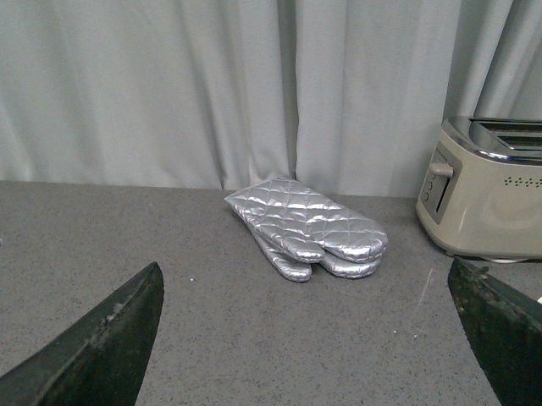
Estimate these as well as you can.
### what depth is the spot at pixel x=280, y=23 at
54.1 cm.

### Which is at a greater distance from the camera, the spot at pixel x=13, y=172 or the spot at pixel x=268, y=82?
The spot at pixel x=13, y=172.

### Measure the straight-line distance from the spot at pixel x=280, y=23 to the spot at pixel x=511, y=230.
47.3 cm.

